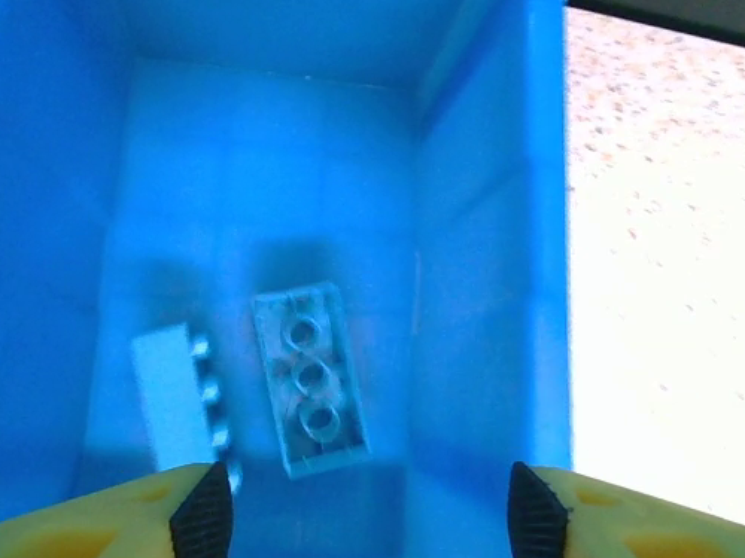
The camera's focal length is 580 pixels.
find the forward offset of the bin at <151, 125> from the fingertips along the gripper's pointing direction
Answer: approx. 17.6 cm
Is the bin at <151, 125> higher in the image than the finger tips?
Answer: yes
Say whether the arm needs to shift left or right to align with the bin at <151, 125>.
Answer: left
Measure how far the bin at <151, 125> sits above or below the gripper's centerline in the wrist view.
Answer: up 2.1 cm
